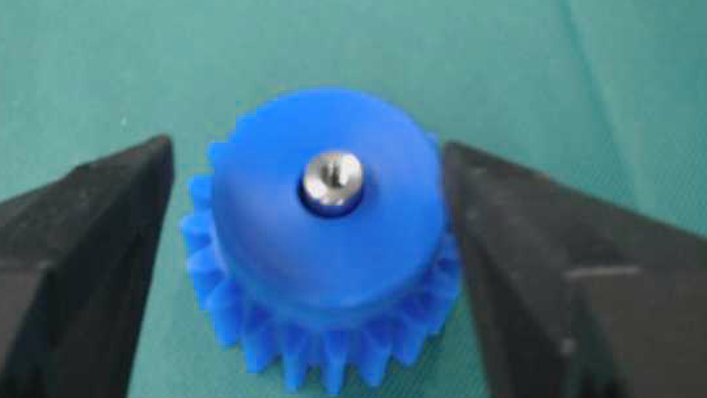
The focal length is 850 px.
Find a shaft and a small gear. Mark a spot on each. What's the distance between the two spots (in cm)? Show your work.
Shaft: pixel (330, 178), depth ≈ 17.0 cm
Small gear: pixel (320, 245), depth ≈ 16.9 cm
Difference in the image plane ≈ 1.3 cm
Depth difference = 17.0 - 16.9 = 0.1 cm
Distance = sqrt(difference in the image plane^2 + depth difference^2) = sqrt(1.3^2 + 0.1^2) = 1.3 cm
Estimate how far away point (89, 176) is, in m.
0.126
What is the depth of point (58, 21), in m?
0.248
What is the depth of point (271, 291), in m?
0.165
